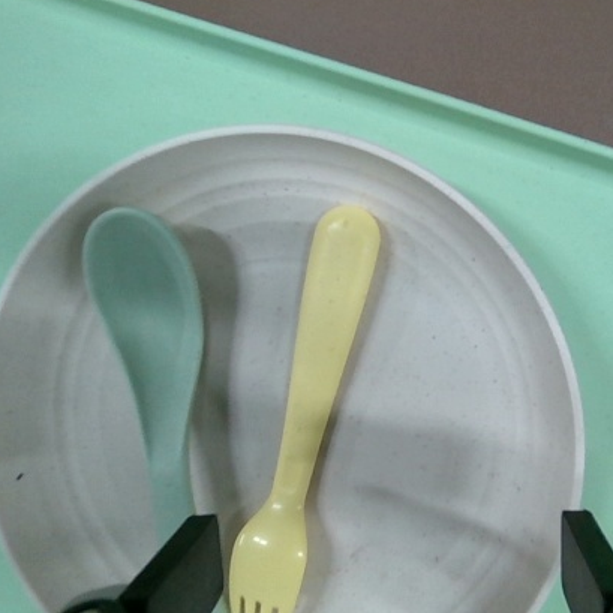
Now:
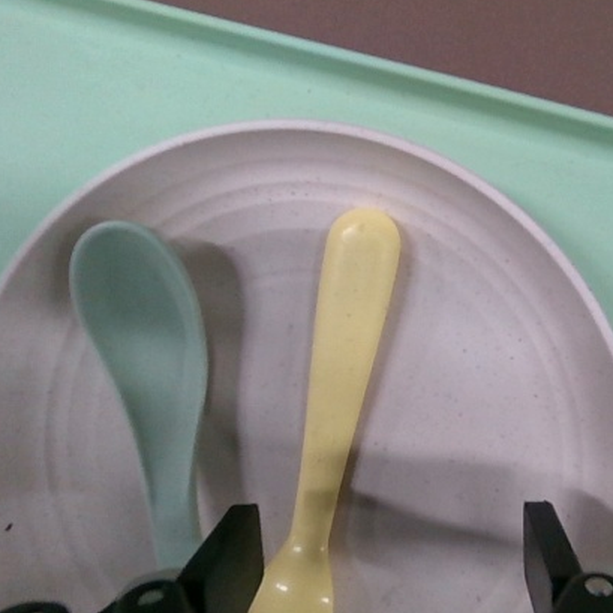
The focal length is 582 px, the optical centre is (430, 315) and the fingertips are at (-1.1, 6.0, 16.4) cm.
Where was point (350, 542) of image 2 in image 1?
[324, 502]
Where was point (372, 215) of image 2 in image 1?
[356, 212]
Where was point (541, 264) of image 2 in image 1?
[502, 264]
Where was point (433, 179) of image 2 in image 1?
[411, 184]
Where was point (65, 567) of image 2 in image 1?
[68, 515]
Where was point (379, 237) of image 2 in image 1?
[361, 233]
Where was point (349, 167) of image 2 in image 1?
[337, 168]
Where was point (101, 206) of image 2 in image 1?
[112, 193]
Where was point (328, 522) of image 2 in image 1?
[306, 483]
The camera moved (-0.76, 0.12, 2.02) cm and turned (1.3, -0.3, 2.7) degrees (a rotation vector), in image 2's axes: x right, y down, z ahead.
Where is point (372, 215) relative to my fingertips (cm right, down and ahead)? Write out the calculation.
In image 1: (356, 212)
Lens distortion: small
Without the rotation = (356, 212) rotated by (-1.3, 0.3, -2.7) degrees = (355, 229)
Shift in x = 355 − 372 = -17 px
Pixels from centre = 355 − 430 = -75 px
Depth = (focal length × move right − pixels from centre × move ahead) / shift = (582 × (-0.76) − (-75) × 2.02) / (-17) = (-442.32 − (-151.5)) / (-17) = -290.82 / (-17) = 17.1 cm
Right of the camera = (x − centre x) × depth / focal length = (372 − 430) × 17.1 / 582 = -1.7 cm
Down from the camera = (y − centre y) × depth / focal length = (215 − 315) × 17.1 / 582 = -2.9 cm
From the fingertips = (right, down, depth) − fingertips = (-1.7, -2.9, 17.1) − (-1.1, 6.0, 16.4) = (-0.6, -8.9, 0.7) cm
Is that point where the fingertips would close? no
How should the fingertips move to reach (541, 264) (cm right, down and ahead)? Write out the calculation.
In image 1: (502, 264)
Lens distortion: small
Without the rotation = (502, 264) rotated by (-1.3, 0.3, -2.7) degrees = (503, 274)
Shift in x = 503 − 541 = -38 px
Pixels from centre = 503 − 430 = 73 px
Depth = (focal length × move right − pixels from centre × move ahead) / shift = (582 × (-0.76) − 73 × 2.02) / (-38) = (-442.32 − 147.46) / (-38) = -589.78 / (-38) = 15.5 cm
Right of the camera = (x − centre x) × depth / focal length = (541 − 430) × 15.5 / 582 = 3.0 cm
Down from the camera = (y − centre y) × depth / focal length = (264 − 315) × 15.5 / 582 = -1.4 cm
From the fingertips = (right, down, depth) − fingertips = (3.0, -1.4, 15.5) − (-1.1, 6.0, 16.4) = (4.1, -7.4, -0.9) cm
Is that point where the fingertips would close? no
